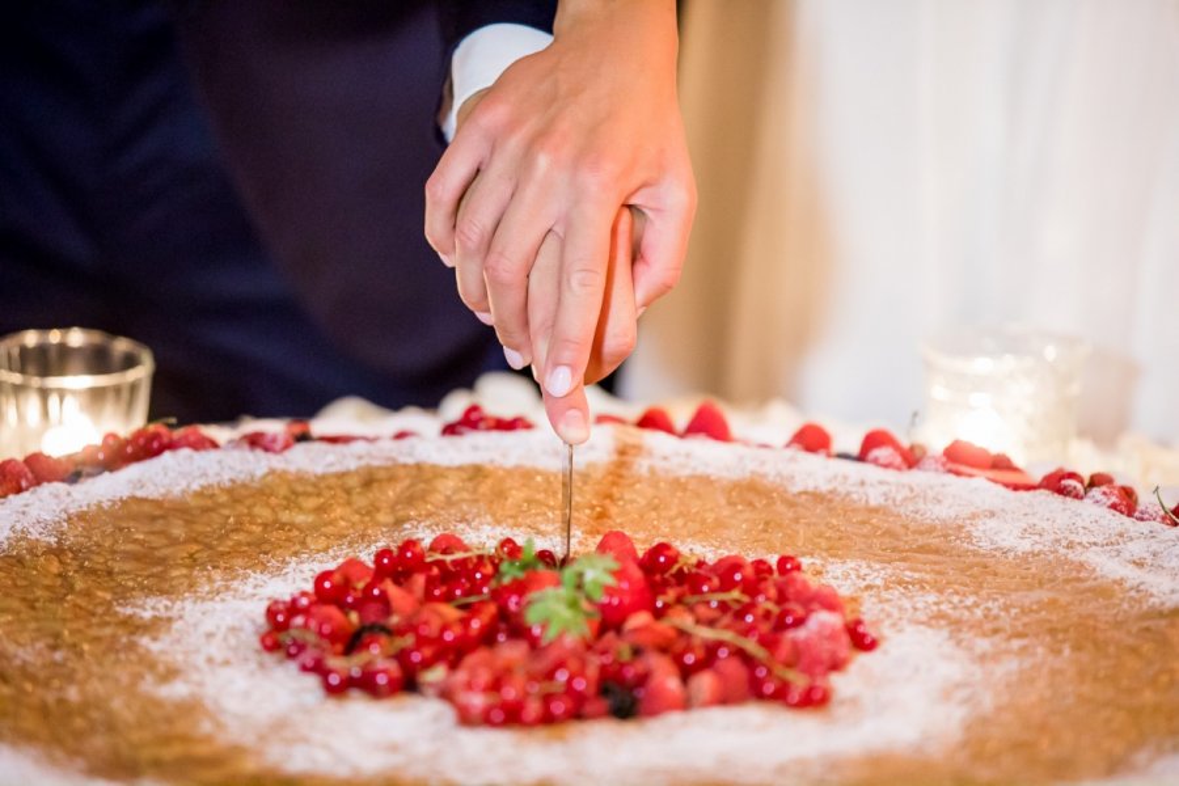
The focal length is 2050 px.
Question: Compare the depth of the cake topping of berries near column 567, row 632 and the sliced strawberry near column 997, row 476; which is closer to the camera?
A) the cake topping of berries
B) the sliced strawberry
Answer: A) the cake topping of berries

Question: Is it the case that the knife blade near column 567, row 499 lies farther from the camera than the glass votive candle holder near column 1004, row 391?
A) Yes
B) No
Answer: B) No

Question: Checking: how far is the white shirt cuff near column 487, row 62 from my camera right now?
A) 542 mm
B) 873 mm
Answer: B) 873 mm

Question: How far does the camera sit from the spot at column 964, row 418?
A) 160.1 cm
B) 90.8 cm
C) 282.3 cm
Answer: B) 90.8 cm

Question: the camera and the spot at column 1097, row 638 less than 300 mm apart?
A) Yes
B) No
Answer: B) No

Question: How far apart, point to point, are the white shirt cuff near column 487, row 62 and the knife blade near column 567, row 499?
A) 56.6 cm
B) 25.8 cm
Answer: B) 25.8 cm

